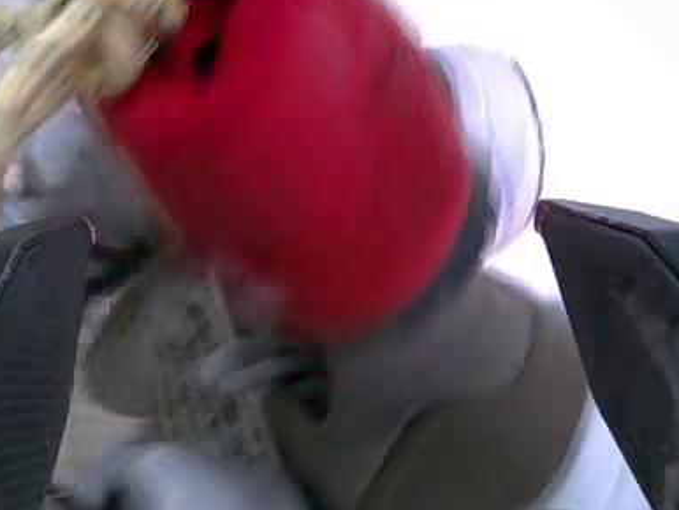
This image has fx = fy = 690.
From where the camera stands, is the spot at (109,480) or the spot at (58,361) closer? That would be the spot at (58,361).
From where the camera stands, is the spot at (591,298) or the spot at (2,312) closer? That would be the spot at (2,312).
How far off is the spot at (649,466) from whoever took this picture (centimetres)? Somewhere near 8.1 centimetres.
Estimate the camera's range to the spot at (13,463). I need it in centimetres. About 7.1 centimetres.
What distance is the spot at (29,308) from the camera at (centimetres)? That's 7.4 centimetres.
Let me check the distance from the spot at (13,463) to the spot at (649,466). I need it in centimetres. The distance is about 6.9 centimetres.
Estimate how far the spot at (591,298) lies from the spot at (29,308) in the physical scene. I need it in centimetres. Approximately 6.9 centimetres.
